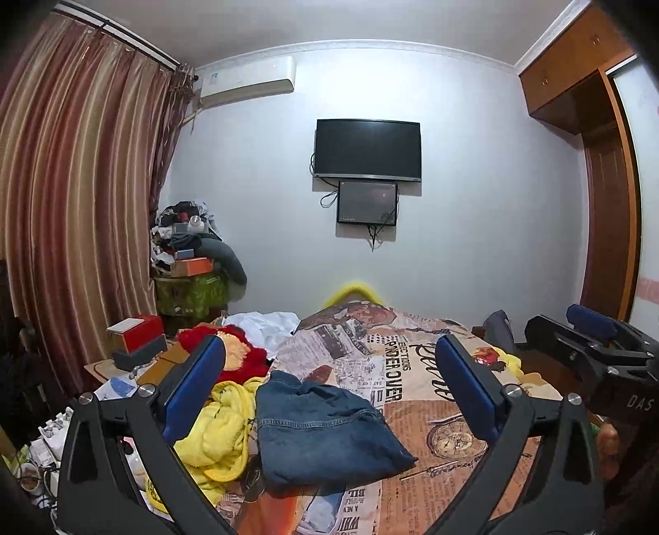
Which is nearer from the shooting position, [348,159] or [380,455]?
[380,455]

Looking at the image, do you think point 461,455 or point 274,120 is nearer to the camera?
point 461,455

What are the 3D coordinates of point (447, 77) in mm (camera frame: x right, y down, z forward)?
(938, -1509, 1462)

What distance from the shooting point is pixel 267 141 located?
5.753ft

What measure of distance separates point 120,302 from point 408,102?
2.499 metres

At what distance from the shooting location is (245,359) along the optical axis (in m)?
0.732

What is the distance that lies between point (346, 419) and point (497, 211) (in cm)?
181.8

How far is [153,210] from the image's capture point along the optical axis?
1741mm

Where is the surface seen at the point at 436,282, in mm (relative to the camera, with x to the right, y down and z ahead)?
(770, 125, 1732)

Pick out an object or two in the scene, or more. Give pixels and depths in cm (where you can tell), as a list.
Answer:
- white cloth [268,325]: 106.3 cm
- yellow garment [223,428]: 37.8 cm
- TV [367,148]: 160.4 cm
- curtain [74,214]
- newspaper-print bedspread [416,371]: 63.0 cm

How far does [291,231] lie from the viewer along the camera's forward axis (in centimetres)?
183.1

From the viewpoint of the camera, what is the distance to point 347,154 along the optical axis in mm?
1630

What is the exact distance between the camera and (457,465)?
298mm

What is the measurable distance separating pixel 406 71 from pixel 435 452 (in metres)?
2.245

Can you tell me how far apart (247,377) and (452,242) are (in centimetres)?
158.2

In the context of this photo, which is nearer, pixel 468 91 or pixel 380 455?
pixel 380 455

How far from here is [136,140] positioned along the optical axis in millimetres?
1300

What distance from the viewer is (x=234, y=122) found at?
1768mm
